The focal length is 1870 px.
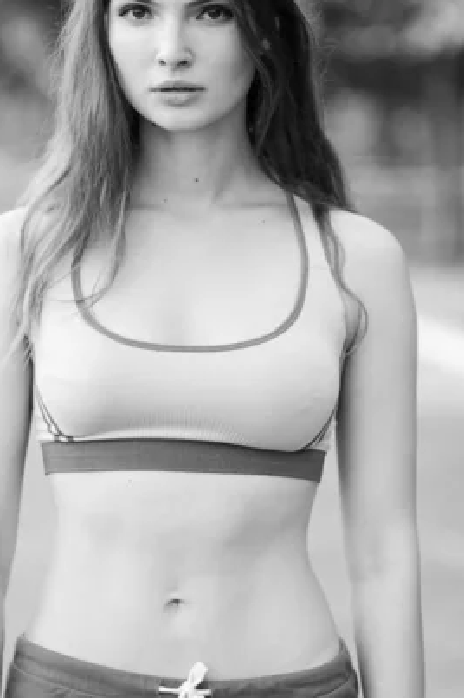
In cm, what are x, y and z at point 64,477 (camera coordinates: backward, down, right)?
(-197, 14, -18)

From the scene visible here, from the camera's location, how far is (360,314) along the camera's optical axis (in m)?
2.03

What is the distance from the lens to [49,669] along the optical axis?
1946 mm

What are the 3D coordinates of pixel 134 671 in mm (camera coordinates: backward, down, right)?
(-1938, 333, -101)

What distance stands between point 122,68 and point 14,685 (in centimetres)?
68

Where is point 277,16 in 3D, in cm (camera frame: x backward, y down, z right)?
(-208, -37, 5)

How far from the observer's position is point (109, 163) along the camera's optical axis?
6.77ft

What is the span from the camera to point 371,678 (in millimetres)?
2048

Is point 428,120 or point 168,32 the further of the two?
point 428,120

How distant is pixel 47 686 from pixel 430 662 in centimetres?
415

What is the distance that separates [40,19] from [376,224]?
2641 centimetres

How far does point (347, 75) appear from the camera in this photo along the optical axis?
937 inches

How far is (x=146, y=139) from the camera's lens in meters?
2.12

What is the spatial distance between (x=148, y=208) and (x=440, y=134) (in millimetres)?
20623

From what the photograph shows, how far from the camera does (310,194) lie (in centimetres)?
213

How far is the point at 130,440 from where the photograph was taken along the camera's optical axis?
1932 millimetres

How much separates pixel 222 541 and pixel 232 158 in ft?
1.49

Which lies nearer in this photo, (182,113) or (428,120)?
(182,113)

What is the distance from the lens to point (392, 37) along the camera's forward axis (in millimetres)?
19738

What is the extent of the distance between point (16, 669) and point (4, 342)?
1.14ft

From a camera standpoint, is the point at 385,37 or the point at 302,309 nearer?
the point at 302,309
